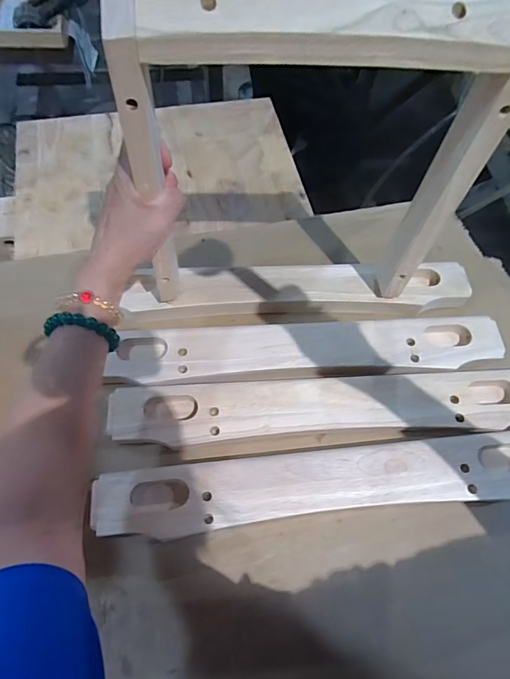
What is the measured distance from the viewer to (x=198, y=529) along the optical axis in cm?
39.5

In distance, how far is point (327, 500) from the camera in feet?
1.326

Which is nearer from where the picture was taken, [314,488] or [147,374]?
[314,488]

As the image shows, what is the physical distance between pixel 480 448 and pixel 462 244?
31.6cm

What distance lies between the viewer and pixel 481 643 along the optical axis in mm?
378

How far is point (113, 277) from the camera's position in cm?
36.5

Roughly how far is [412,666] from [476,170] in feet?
1.451

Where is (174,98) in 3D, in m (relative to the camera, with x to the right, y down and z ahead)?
(-0.379, -1.114, 2.082)

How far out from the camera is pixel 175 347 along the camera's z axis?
19.22 inches

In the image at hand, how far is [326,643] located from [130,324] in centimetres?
40.2

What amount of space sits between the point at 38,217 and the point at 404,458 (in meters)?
0.621

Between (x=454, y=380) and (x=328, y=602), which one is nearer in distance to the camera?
(x=328, y=602)

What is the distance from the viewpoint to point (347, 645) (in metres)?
0.366

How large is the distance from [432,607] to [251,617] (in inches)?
7.02

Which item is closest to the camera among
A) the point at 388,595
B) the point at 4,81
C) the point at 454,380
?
the point at 388,595

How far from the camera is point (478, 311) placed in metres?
0.575

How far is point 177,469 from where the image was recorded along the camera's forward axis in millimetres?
424

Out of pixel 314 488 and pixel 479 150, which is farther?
pixel 314 488

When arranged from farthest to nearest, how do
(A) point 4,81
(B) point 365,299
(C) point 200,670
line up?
(A) point 4,81 > (B) point 365,299 > (C) point 200,670

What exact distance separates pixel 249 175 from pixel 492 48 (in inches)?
18.63

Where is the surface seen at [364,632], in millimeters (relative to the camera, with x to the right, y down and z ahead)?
(103, 278, 374)

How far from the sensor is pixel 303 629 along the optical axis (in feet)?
1.207

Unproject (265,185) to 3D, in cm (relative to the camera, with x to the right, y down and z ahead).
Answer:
(1.6, -24.9, 72.1)
